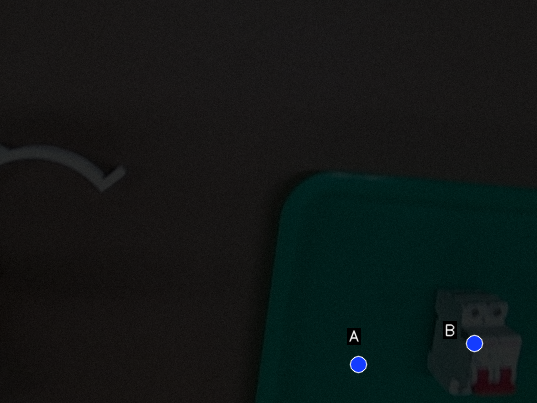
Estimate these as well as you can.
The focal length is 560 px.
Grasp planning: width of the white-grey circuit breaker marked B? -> 2.6 inches
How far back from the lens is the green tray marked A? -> 18.6 inches
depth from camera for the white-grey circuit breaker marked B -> 15.8 inches
